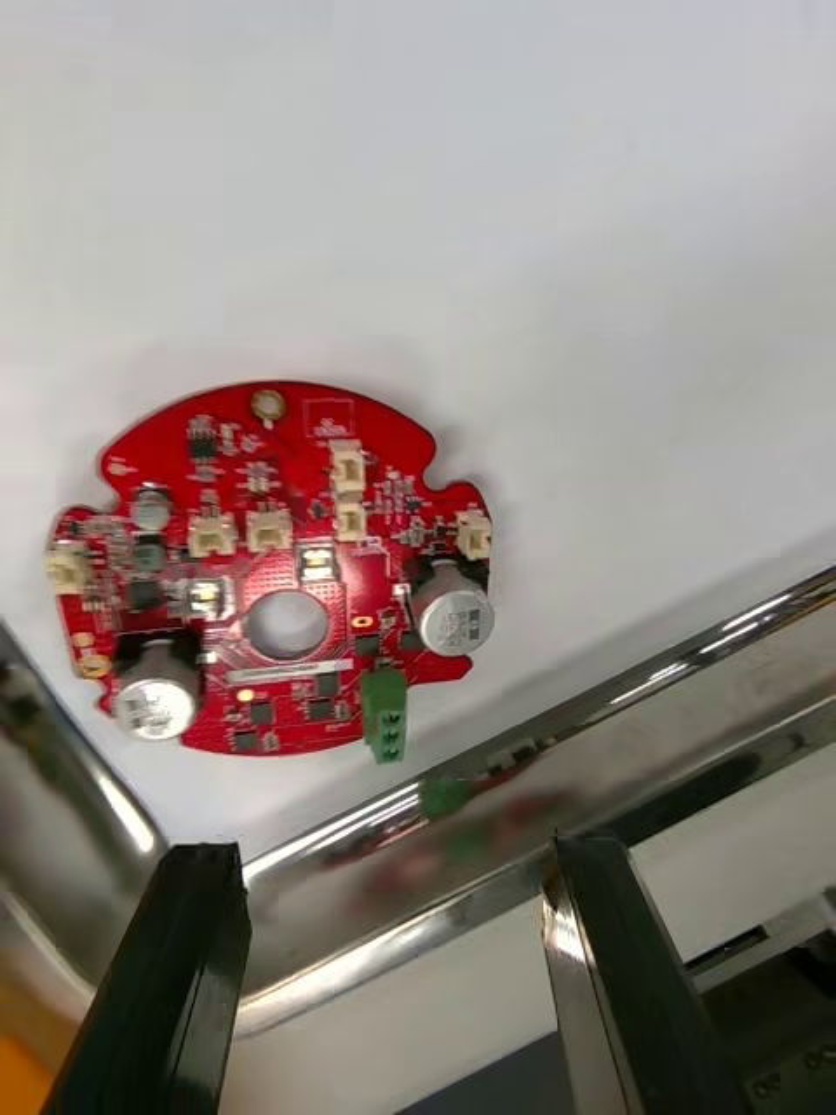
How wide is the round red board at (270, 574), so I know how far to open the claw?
Probably around 8.9 cm.

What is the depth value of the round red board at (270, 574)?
Estimated at 14.5 cm.

